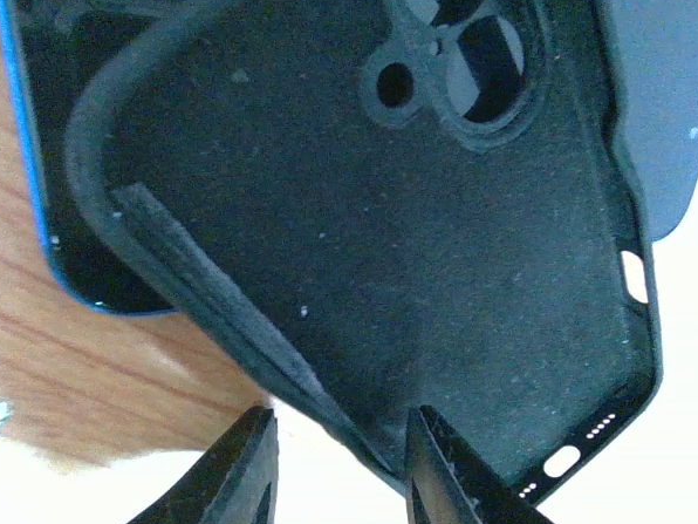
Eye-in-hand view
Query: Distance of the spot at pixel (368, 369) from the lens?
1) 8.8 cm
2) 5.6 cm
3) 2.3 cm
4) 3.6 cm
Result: 1) 8.8 cm
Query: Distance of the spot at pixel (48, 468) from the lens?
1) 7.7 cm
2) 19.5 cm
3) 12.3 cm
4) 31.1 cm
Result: 1) 7.7 cm
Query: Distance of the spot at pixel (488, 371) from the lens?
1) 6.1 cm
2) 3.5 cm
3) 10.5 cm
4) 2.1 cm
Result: 3) 10.5 cm
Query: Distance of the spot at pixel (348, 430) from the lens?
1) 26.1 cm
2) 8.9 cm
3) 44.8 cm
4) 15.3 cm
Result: 2) 8.9 cm
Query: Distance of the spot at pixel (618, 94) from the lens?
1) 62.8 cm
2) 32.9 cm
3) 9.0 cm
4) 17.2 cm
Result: 3) 9.0 cm
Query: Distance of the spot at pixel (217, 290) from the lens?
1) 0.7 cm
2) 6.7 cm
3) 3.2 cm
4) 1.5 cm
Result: 2) 6.7 cm
